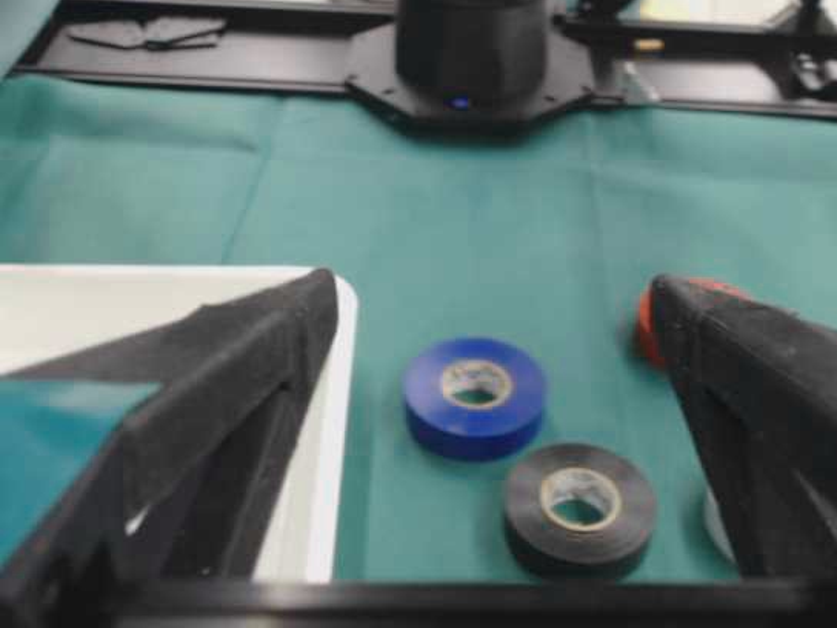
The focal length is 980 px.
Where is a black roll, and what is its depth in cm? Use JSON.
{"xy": [551, 544], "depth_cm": 43.0}
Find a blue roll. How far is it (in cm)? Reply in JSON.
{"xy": [473, 390], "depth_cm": 53.3}
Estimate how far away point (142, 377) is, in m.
0.109
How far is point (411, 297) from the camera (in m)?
0.595
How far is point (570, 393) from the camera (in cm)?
53.4
